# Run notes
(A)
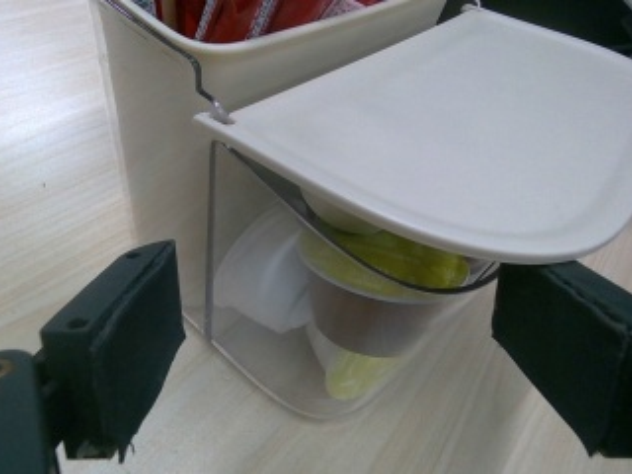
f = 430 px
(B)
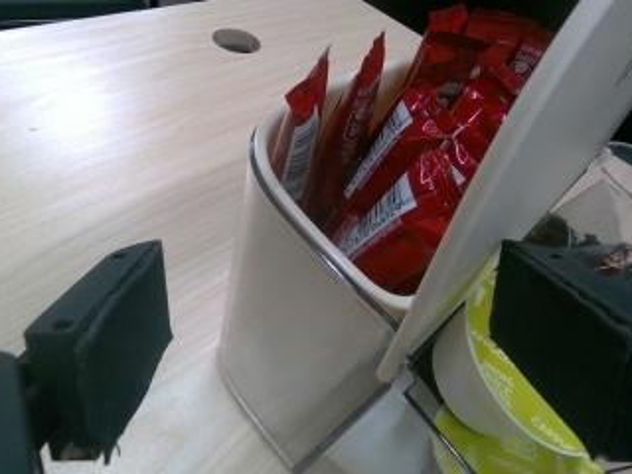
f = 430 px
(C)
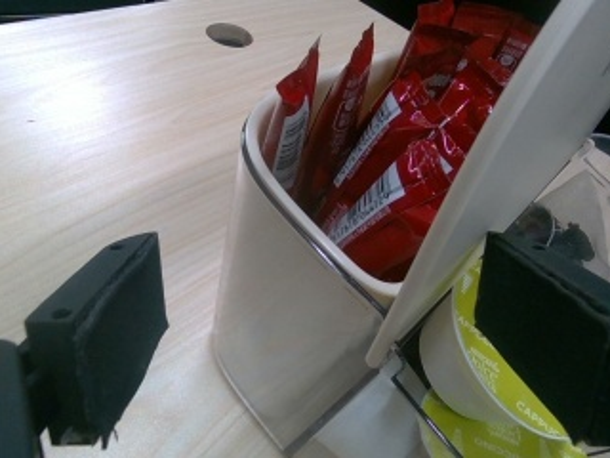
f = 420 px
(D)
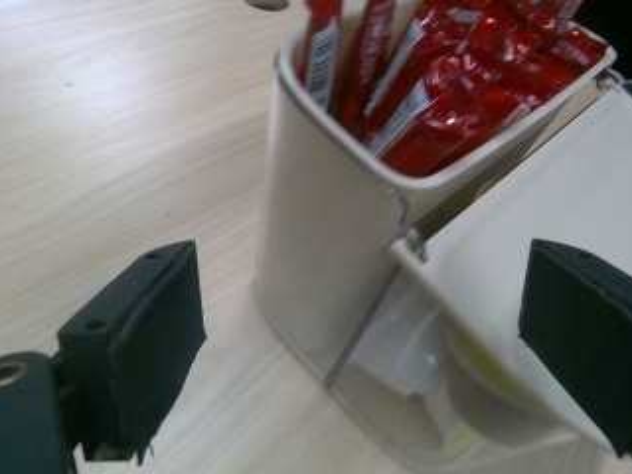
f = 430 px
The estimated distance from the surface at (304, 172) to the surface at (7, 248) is 7.1 inches.
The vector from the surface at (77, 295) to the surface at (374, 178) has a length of 6.9 inches.
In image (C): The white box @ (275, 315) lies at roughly 5.4 inches from the camera.
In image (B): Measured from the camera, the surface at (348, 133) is 5.4 inches away.
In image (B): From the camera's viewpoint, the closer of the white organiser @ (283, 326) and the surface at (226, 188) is the white organiser @ (283, 326).
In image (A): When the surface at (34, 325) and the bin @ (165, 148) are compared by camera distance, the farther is the surface at (34, 325).
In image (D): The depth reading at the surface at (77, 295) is 8.5 inches.
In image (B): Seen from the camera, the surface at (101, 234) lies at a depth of 9.7 inches.
